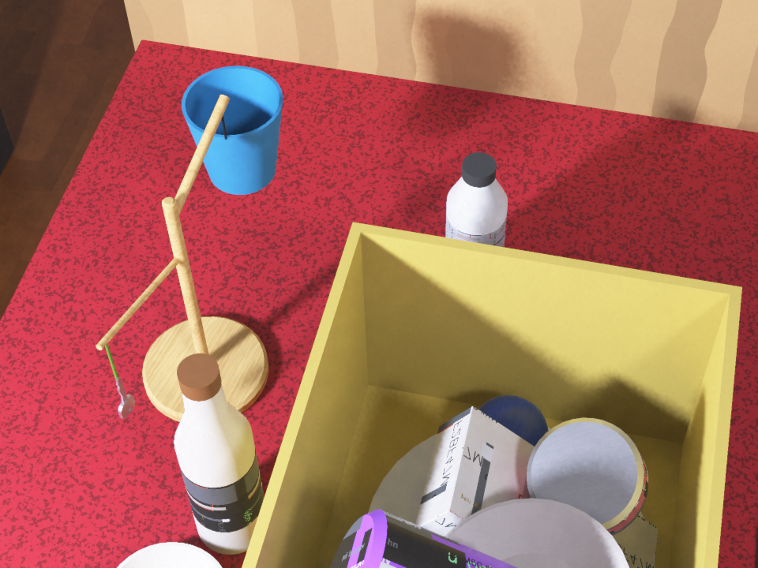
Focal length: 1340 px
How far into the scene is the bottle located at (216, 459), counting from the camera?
999 millimetres or so.
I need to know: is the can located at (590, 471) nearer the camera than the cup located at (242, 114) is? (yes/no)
yes
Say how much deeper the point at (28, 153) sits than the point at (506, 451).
The point at (28, 153) is farther by 1680 millimetres.
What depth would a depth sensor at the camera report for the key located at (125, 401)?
It's roughly 1077 millimetres from the lens.
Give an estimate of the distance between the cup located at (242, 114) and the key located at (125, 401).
It's about 277 millimetres.
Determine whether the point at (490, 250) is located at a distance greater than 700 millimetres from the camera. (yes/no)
yes
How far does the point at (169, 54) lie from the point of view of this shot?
1486 millimetres from the camera.
